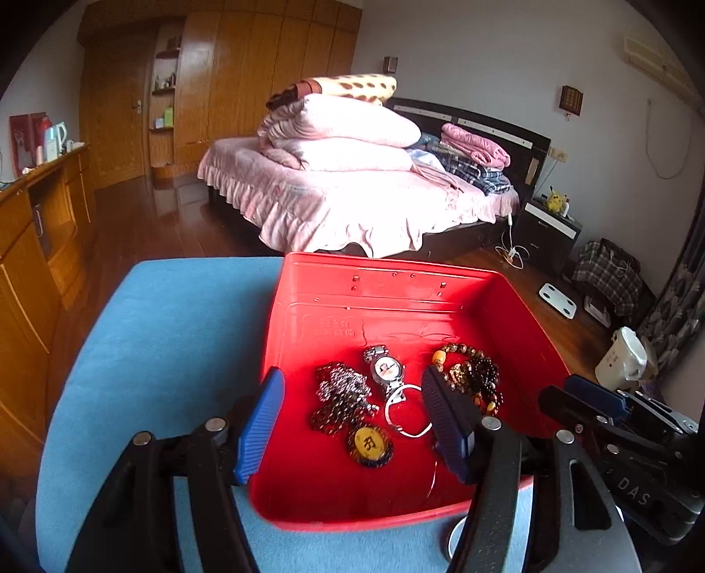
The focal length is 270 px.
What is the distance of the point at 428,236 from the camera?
120.8 centimetres

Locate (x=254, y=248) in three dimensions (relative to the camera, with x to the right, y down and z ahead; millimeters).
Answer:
(-542, -286, 1417)

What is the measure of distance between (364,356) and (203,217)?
1931 mm

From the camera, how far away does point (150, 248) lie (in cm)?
128.4

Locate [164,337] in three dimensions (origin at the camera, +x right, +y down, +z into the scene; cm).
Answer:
(-19.4, 3.8, 22.8)

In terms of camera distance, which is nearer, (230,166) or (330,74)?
(230,166)

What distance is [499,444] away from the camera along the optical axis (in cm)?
6.0

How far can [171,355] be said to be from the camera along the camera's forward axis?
0.22 metres

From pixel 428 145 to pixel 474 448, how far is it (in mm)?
2307

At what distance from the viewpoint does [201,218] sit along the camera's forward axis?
1.66m

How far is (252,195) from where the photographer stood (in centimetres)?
111.0

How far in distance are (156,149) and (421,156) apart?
2940 millimetres

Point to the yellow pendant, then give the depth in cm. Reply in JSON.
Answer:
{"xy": [369, 444], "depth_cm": 18.1}

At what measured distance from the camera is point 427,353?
27.0cm

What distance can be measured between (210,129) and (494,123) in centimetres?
295.0

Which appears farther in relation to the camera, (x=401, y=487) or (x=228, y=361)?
(x=228, y=361)

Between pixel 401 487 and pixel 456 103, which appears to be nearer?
pixel 401 487

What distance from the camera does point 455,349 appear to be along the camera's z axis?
271 millimetres
